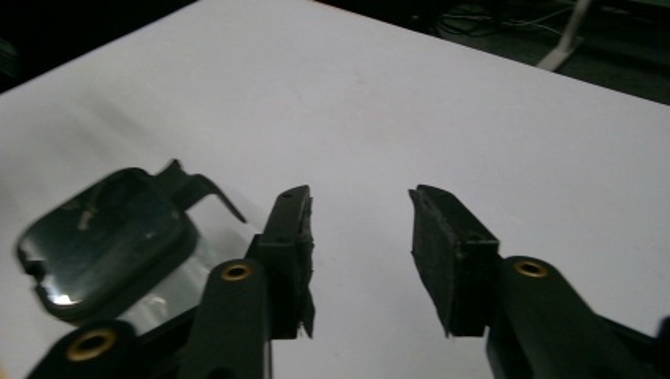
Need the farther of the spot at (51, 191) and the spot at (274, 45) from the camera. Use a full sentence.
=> Of the spot at (51, 191) and the spot at (274, 45), the more remote from the camera is the spot at (274, 45).
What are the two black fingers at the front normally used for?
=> Gripping and picking up objects.
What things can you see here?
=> There is a dark glossy object with rounded corners on a white table, two black gripper fingers, and some cables and a metal leg in the background.
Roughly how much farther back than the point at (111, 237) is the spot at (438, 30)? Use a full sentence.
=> How much farther the spot at (438, 30) is than the point at (111, 237) from the camera: 1669 mm.
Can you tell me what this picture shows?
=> A black two-fingered gripper is held open over a white tabletop, with a dark, shiny-faced object with rounded corners lying to the left.
